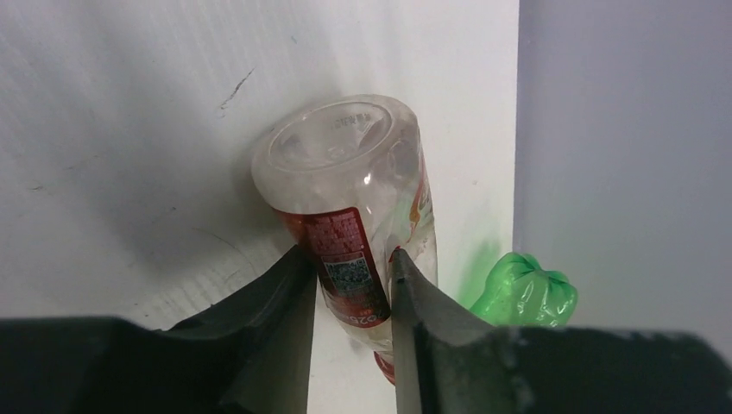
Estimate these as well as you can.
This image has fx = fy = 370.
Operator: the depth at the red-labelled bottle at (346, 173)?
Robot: Around 0.116 m
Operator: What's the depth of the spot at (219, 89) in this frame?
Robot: Around 0.119 m
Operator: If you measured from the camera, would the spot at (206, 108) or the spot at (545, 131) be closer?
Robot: The spot at (206, 108)
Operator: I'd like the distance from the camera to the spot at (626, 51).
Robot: Around 0.205 m
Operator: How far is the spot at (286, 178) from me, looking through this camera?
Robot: Around 0.117 m
